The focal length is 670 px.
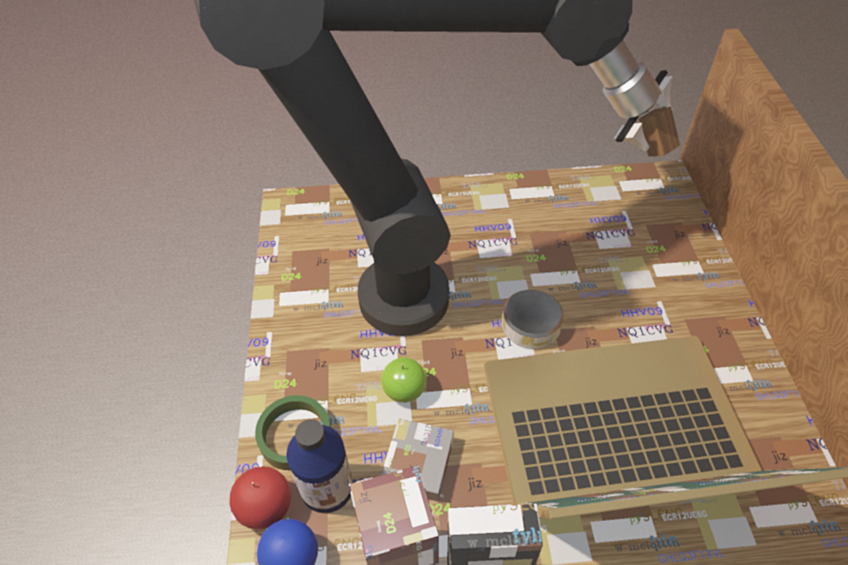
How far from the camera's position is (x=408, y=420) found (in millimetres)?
844

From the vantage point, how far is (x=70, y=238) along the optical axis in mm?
1998

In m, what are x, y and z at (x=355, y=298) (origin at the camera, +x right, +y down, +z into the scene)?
(-0.103, 0.025, 1.002)

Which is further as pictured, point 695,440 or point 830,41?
point 830,41

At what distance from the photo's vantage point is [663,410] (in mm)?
862

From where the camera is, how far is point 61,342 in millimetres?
1760

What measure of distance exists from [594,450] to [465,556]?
0.276 metres

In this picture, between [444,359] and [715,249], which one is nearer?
[444,359]

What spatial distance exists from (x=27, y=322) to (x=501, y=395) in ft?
4.892

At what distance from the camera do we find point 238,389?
1660mm

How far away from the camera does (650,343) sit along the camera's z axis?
928 mm

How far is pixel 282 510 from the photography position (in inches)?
29.92

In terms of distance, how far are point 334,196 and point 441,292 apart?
0.991ft

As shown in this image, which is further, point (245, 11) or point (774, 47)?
point (774, 47)

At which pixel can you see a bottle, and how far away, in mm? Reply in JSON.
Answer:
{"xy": [320, 466], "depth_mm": 715}

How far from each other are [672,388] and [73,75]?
8.286 feet

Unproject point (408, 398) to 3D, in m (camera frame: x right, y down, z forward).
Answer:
(-0.020, 0.150, 0.860)

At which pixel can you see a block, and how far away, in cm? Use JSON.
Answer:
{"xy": [660, 131], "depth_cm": 88.7}

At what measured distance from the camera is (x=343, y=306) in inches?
39.10
